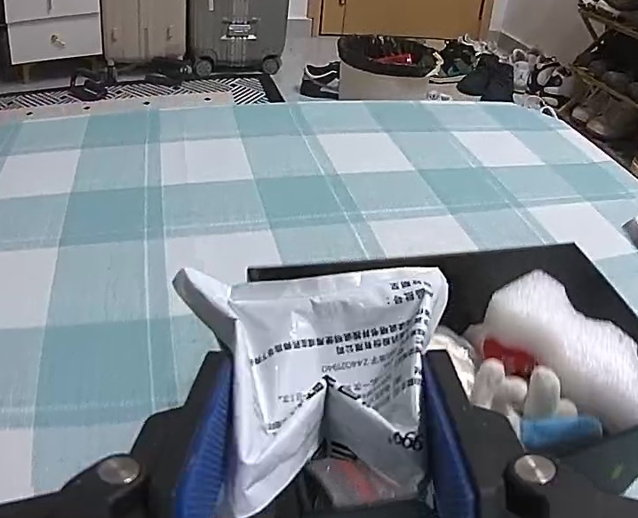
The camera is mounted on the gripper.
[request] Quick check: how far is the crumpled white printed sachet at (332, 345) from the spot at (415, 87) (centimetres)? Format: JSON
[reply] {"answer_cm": 121.2}
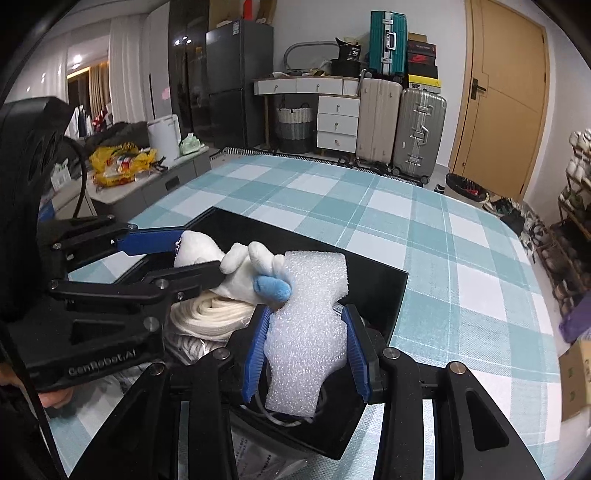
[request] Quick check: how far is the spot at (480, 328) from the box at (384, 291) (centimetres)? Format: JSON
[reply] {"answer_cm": 14.6}
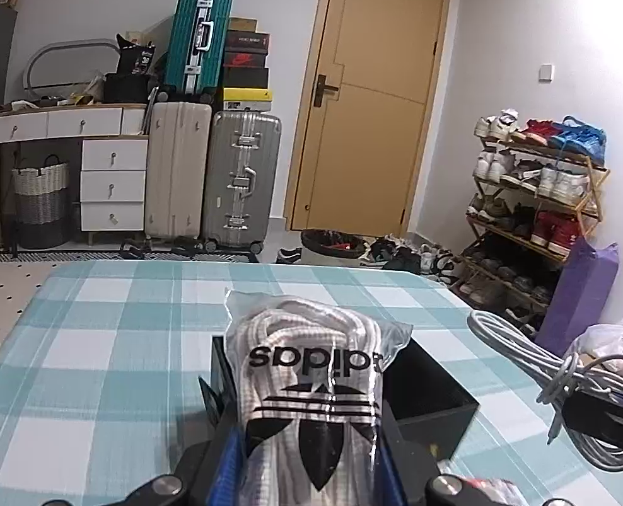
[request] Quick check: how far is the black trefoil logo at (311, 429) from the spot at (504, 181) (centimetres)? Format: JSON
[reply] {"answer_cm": 177.9}
